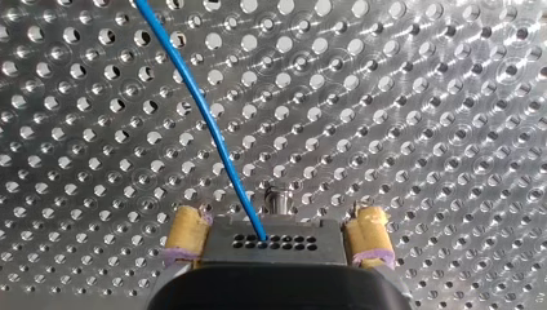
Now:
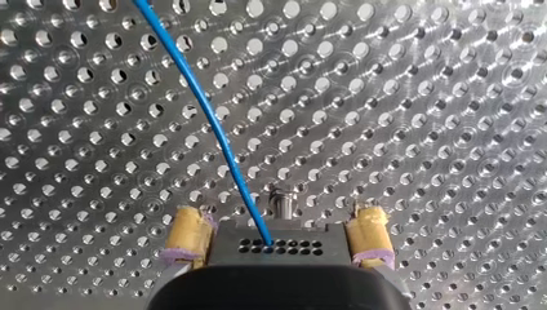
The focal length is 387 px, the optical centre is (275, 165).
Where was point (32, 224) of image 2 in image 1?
[25, 222]
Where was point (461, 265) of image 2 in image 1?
[456, 263]
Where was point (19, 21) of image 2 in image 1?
[12, 16]
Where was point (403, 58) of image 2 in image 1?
[397, 55]
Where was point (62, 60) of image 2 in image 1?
[55, 56]
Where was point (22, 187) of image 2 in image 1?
[15, 186]
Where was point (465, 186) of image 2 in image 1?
[460, 184]
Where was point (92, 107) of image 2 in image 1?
[85, 104]
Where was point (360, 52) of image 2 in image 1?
[355, 48]
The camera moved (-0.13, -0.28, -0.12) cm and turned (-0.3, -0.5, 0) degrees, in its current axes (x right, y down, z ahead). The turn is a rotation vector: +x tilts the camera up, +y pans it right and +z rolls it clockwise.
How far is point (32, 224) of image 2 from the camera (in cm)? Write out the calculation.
Same point in image 1: (25, 222)
Lens distortion: small
Without the rotation = (25, 222) rotated by (0.3, 0.5, 0) degrees = (30, 220)
Parallax in y = 220 - 224 = -4 px, too small to triangulate
Depth ≈ 27.9 cm
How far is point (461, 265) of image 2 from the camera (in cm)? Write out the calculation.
Same point in image 1: (456, 263)
Lens distortion: small
Without the rotation = (456, 263) rotated by (0.3, 0.5, 0) degrees = (460, 261)
Parallax in y = 261 - 265 = -4 px, too small to triangulate
Depth ≈ 28.8 cm
